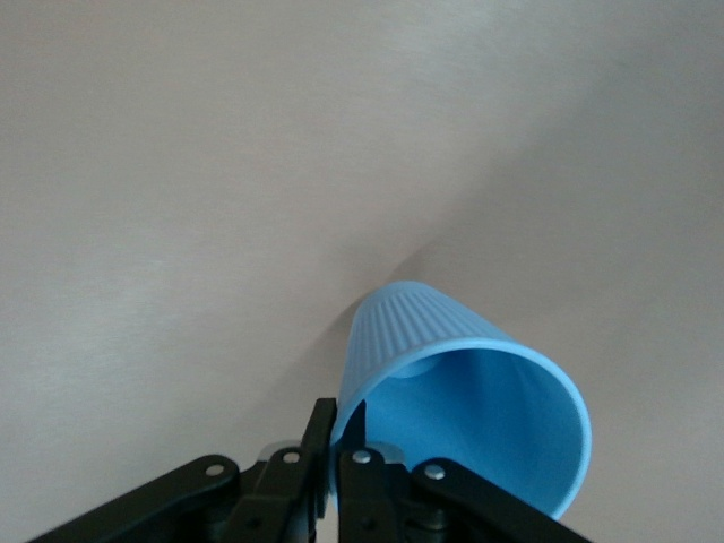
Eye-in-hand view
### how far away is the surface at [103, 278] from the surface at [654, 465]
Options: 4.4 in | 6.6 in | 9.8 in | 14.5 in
14.5 in

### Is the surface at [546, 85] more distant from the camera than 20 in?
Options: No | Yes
No

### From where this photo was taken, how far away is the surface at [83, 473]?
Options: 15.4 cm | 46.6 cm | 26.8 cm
26.8 cm

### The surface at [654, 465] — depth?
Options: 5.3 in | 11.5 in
11.5 in

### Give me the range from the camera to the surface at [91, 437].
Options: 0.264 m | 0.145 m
0.264 m

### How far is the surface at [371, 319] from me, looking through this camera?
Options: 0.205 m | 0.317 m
0.205 m

